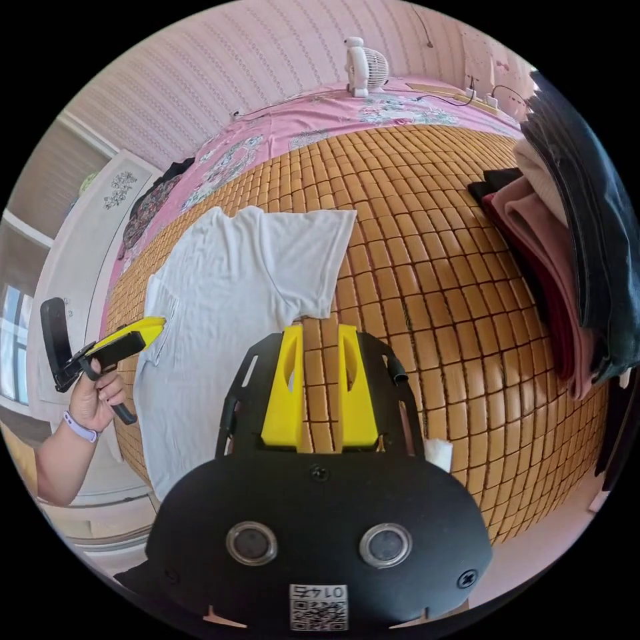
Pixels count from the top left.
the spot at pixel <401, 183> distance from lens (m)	0.215
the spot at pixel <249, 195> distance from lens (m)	0.312
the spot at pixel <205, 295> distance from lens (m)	0.280
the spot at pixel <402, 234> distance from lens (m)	0.199
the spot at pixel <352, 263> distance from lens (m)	0.209
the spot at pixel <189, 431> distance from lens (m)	0.229
